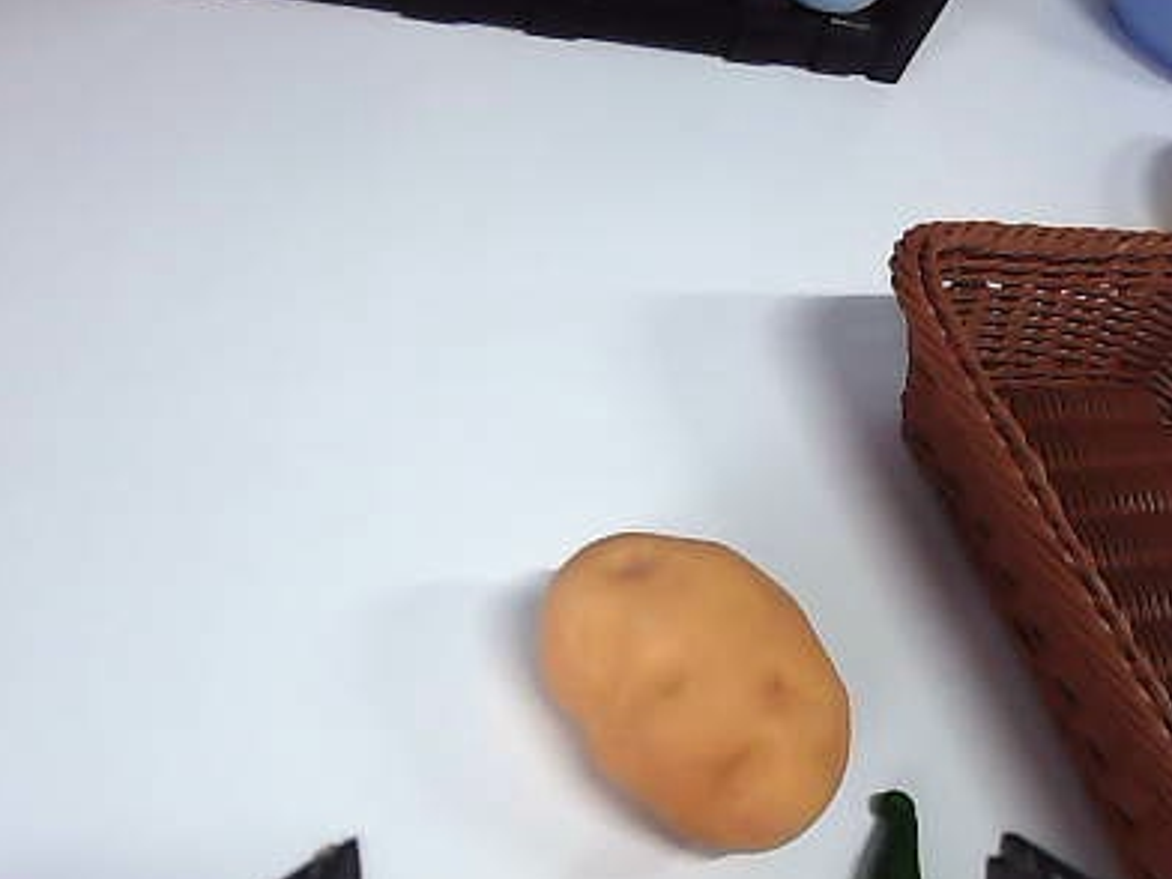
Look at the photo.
Q1. The potato: how wide? Round it.
A1. 6 cm

